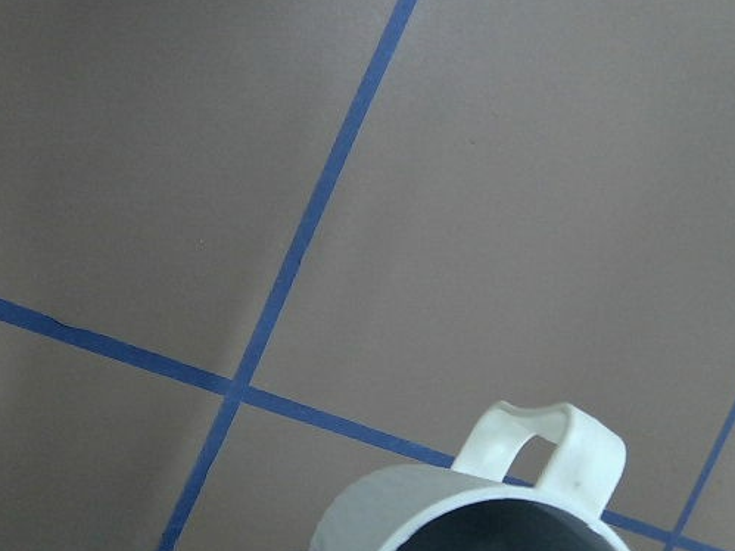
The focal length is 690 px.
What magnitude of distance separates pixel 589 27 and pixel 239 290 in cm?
26.8

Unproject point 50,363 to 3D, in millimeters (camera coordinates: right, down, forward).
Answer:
(-156, 43, 332)

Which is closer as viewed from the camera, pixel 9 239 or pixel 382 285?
pixel 9 239

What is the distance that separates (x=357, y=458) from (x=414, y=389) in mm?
55

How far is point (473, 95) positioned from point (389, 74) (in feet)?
0.18

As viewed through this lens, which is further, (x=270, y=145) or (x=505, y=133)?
(x=505, y=133)

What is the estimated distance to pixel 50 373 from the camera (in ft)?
1.09

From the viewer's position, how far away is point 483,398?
0.45 m

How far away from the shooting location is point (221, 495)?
381 mm

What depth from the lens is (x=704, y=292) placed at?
513 mm

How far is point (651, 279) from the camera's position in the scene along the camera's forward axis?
489 millimetres

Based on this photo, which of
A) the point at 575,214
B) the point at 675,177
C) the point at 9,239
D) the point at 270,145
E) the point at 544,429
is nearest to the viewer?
the point at 544,429

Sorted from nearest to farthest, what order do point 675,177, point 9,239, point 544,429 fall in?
point 544,429 < point 9,239 < point 675,177

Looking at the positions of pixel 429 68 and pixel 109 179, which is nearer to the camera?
pixel 109 179

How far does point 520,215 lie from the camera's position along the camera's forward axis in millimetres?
433

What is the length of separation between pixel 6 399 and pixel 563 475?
0.898 ft

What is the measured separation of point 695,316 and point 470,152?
23.4 centimetres

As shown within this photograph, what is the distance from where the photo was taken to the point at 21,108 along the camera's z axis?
0.31 m

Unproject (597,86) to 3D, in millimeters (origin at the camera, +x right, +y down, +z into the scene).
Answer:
(144, -119, 440)

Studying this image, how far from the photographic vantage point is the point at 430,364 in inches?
16.72

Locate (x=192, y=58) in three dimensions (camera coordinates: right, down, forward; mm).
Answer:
(-86, -106, 336)

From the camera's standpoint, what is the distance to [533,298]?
449 millimetres

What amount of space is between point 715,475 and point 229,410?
0.41 meters
